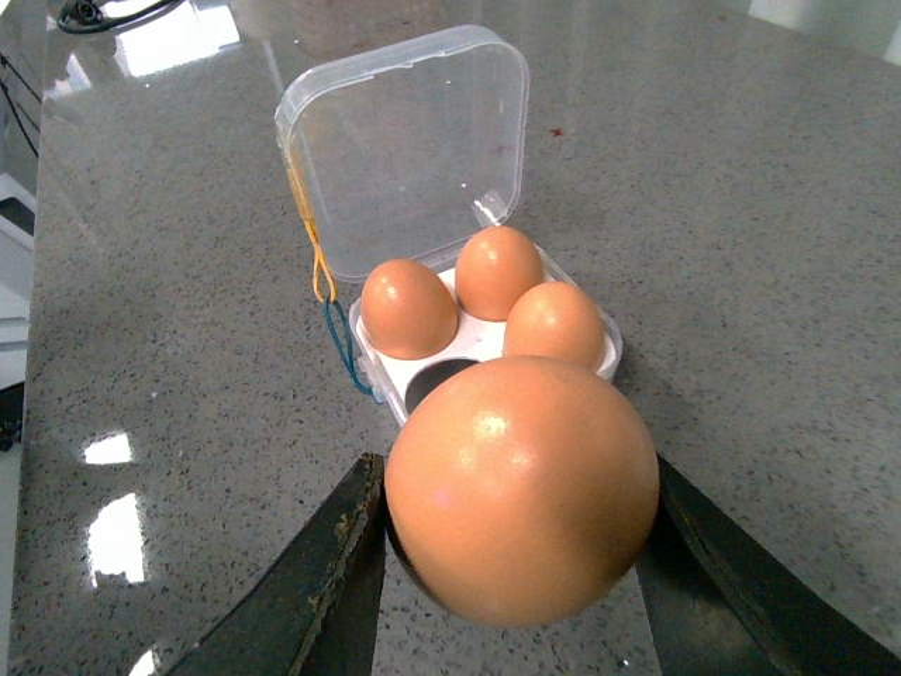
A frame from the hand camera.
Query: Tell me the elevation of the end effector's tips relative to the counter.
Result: about 119 mm
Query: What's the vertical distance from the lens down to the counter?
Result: about 208 mm
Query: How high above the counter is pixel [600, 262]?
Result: about 0 mm
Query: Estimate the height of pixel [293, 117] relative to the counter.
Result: about 127 mm
